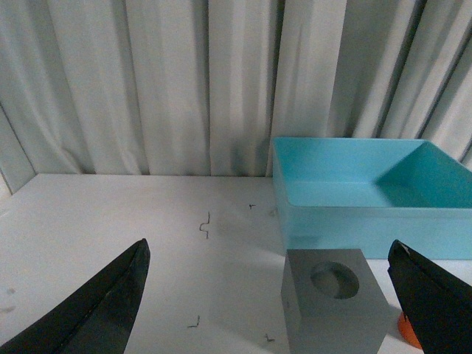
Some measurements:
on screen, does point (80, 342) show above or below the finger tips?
below
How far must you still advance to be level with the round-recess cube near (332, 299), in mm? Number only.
114
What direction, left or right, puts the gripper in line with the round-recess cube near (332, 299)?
right
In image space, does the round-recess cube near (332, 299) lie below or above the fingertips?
below
